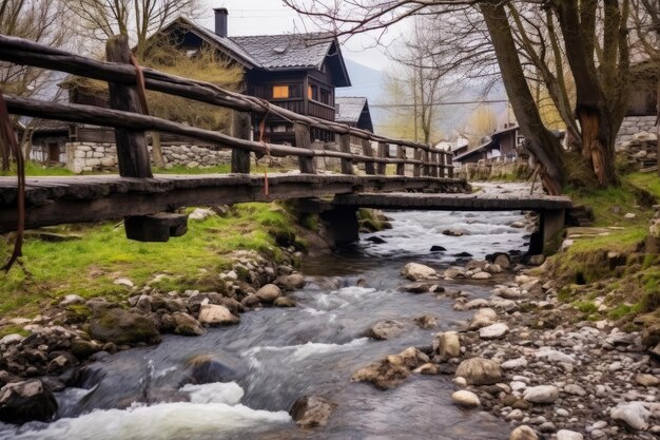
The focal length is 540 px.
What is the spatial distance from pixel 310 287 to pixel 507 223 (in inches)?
411

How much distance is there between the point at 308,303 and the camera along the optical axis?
730 cm

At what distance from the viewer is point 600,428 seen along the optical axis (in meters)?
3.35

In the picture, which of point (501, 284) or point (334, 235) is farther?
point (334, 235)

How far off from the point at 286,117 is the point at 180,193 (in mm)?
3056

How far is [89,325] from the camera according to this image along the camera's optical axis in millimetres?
5711

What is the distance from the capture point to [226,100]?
575 cm

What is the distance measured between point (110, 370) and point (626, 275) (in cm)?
525

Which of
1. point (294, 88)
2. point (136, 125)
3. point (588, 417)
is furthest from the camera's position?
point (294, 88)

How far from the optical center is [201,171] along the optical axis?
2034 cm

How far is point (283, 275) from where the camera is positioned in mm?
8656

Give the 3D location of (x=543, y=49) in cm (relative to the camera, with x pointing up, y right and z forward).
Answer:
(392, 490, 1246)

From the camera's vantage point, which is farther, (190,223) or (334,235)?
(334,235)

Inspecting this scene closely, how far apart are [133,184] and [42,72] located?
1654 centimetres

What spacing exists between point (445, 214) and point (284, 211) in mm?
9879

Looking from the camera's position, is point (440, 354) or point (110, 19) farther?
point (110, 19)

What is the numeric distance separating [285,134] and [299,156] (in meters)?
20.9

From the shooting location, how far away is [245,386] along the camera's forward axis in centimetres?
490

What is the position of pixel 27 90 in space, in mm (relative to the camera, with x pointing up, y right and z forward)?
(4140, -9643, 17344)

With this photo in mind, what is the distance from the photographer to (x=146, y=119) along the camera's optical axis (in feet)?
14.0

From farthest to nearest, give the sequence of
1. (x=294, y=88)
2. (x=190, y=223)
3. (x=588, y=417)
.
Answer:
(x=294, y=88), (x=190, y=223), (x=588, y=417)

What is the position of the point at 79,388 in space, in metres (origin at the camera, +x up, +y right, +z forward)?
(-1.49, -2.21, 4.80)

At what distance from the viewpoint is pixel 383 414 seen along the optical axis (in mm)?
3961
